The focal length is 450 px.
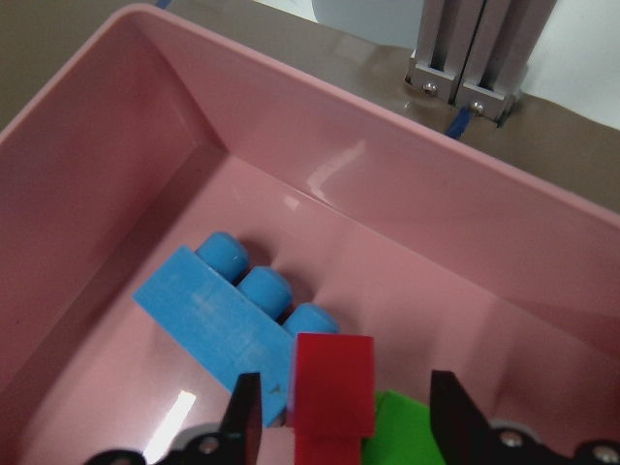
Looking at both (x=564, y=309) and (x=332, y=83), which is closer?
(x=564, y=309)

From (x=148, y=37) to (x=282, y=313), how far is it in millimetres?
157

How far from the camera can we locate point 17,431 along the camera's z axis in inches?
9.56

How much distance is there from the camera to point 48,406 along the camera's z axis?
0.807 ft

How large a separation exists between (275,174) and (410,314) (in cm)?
11.6

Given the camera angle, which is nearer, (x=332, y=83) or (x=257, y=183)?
(x=257, y=183)

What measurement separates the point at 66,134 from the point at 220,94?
0.076 metres

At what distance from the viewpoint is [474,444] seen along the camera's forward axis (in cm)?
11.4

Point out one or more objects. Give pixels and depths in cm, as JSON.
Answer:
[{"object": "blue block", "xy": [218, 300], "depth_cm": 22.4}, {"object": "red block", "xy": [334, 387], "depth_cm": 15.3}, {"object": "aluminium post", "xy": [470, 47], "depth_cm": 24.6}]

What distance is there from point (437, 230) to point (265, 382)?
0.109 m

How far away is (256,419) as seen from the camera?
0.137 m

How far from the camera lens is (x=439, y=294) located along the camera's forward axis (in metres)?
0.247

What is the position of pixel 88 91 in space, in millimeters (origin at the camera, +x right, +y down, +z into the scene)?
(-105, -67, 212)

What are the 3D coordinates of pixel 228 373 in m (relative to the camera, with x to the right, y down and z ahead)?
(-0.039, 0.066, 0.211)

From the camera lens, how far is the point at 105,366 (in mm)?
251

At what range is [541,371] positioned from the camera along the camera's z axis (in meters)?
0.228

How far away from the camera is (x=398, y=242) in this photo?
0.850 feet

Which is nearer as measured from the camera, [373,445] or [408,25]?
[373,445]
